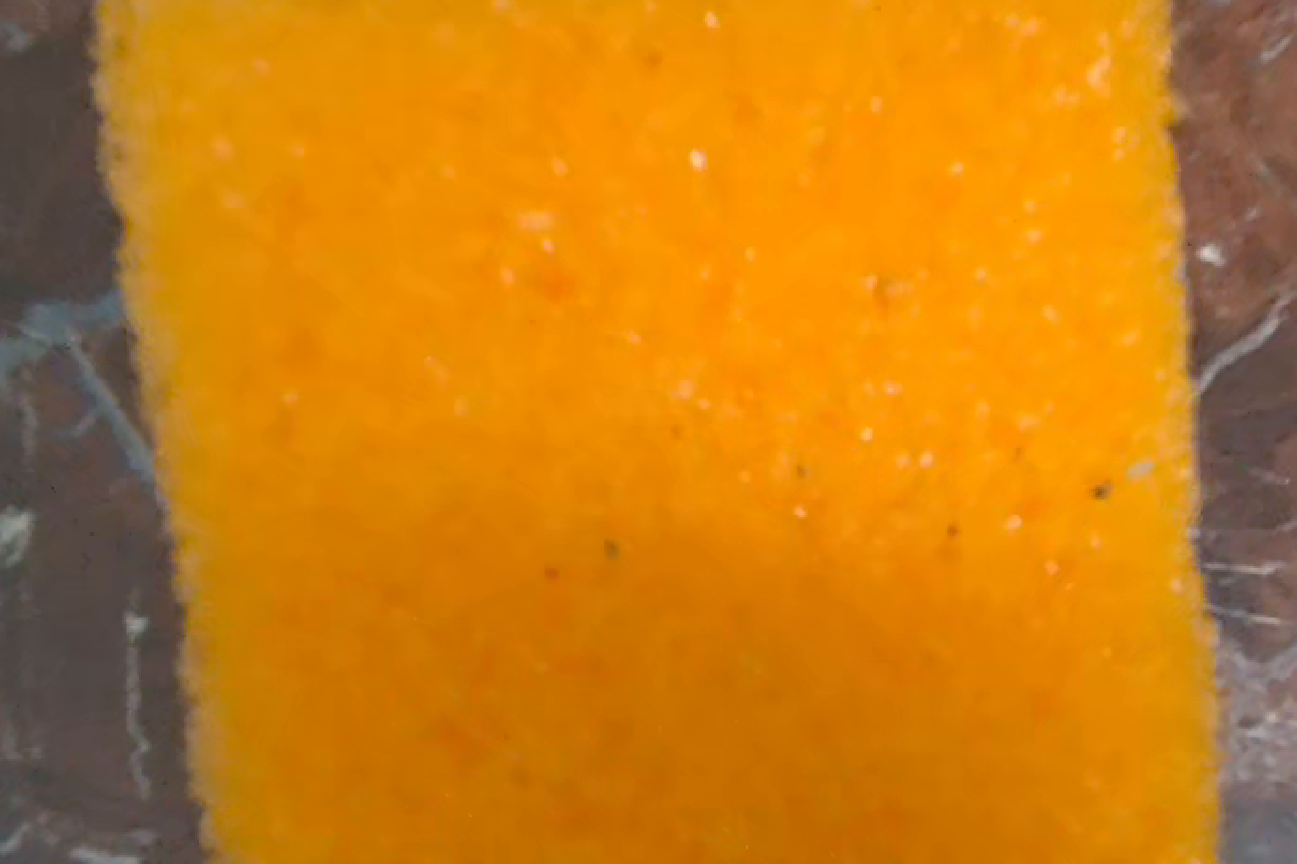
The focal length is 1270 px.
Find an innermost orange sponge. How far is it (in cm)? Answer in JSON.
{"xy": [653, 267], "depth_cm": 8.0}
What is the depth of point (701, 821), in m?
0.082
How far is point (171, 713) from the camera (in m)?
0.116
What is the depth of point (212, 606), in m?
0.079
